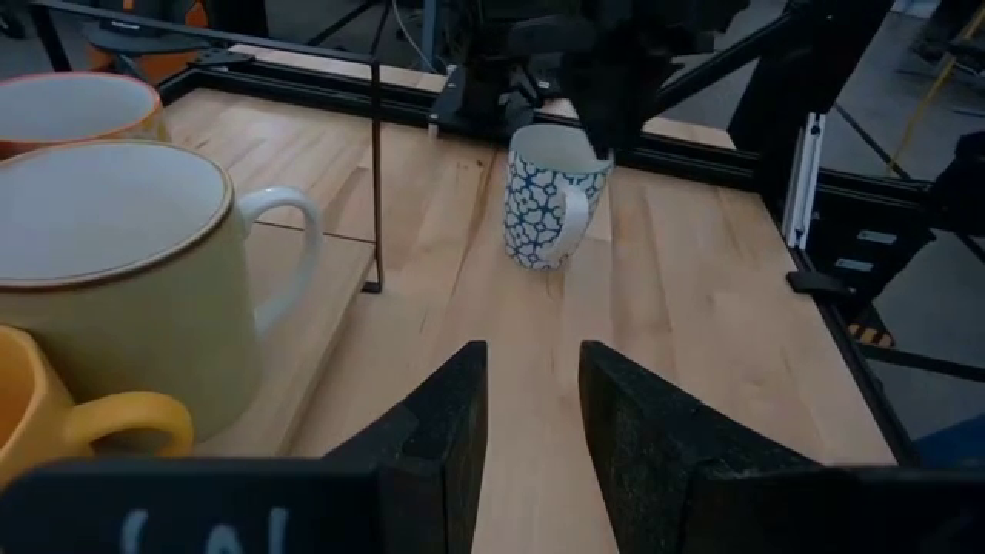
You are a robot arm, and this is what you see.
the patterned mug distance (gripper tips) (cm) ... 29.6
